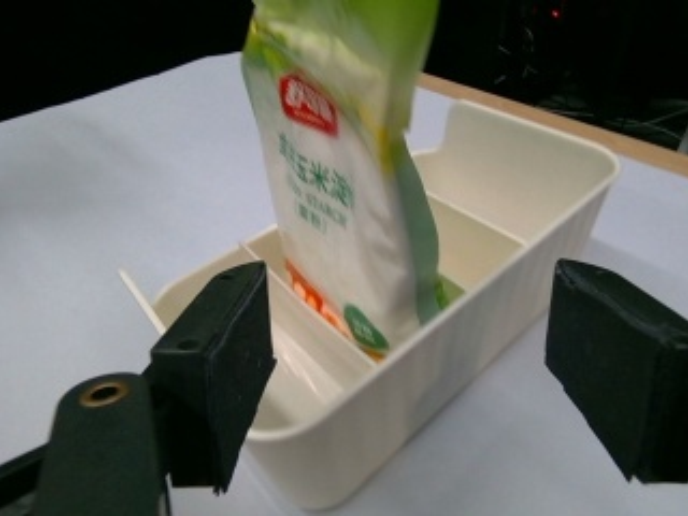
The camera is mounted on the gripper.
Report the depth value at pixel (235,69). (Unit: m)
0.640 m
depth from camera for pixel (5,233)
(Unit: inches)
15.5 in
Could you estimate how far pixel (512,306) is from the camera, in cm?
22.6 cm
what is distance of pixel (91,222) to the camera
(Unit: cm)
39.8 cm
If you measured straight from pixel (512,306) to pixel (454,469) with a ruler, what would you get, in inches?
3.3 in
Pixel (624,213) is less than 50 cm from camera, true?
yes
